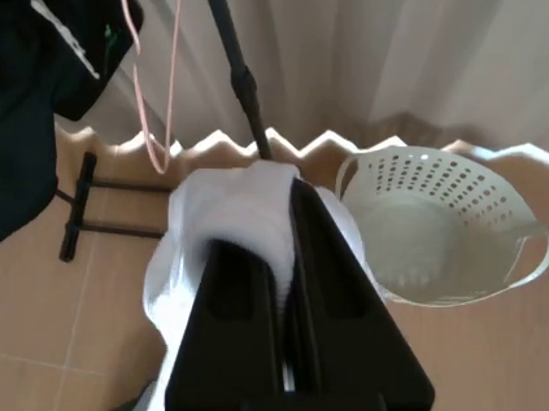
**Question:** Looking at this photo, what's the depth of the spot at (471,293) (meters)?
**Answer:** 1.054 meters

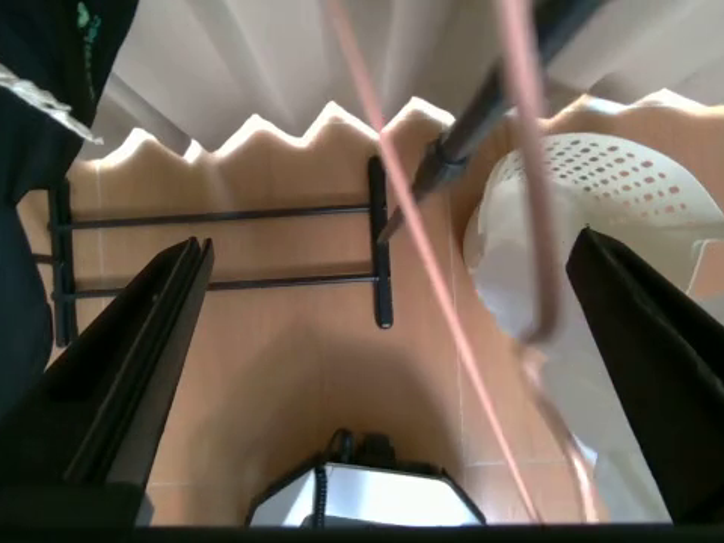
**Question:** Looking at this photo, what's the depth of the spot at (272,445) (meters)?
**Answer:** 1.162 meters

